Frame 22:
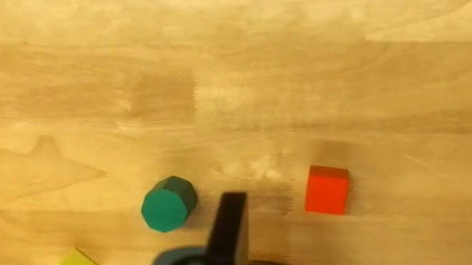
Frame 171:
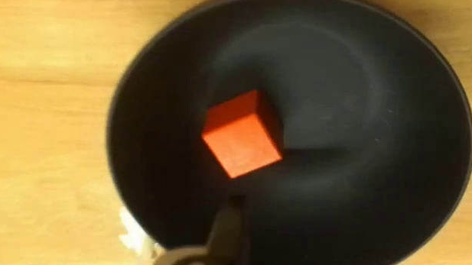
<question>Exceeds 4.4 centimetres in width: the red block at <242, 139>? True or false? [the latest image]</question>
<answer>false</answer>
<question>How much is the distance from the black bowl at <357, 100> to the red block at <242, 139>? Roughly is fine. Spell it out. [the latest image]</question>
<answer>seven centimetres</answer>
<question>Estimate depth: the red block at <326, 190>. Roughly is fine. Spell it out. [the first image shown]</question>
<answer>forty-six centimetres</answer>
